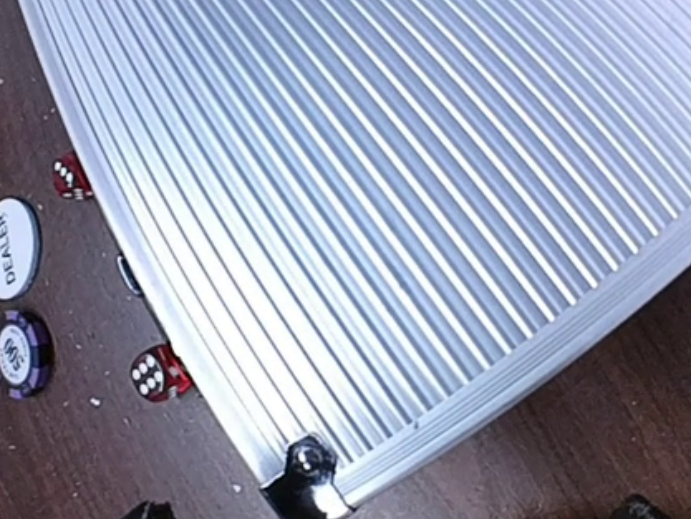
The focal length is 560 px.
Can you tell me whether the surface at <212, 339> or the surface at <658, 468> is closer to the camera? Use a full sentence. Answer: Comparing how far the surface at <212, 339> and the surface at <658, 468> are from the camera, the nearer is the surface at <212, 339>.
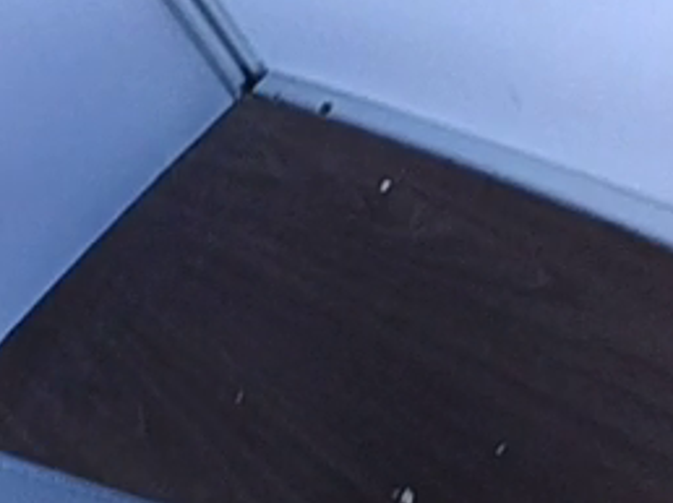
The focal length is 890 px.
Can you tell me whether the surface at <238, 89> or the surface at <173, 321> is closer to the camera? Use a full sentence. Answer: Comparing how far the surface at <238, 89> and the surface at <173, 321> are from the camera, the nearer is the surface at <173, 321>.
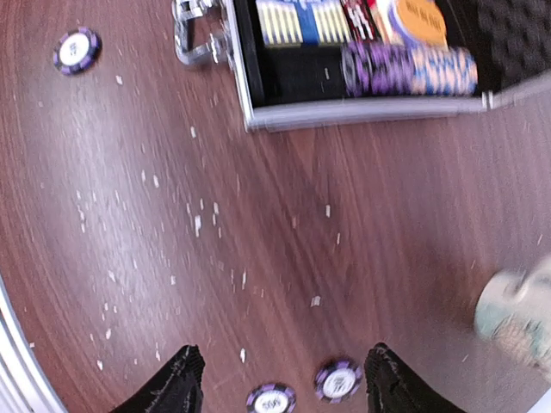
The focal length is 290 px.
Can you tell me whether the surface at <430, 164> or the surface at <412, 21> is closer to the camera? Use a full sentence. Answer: Comparing how far the surface at <430, 164> and the surface at <412, 21> are from the camera, the nearer is the surface at <412, 21>.
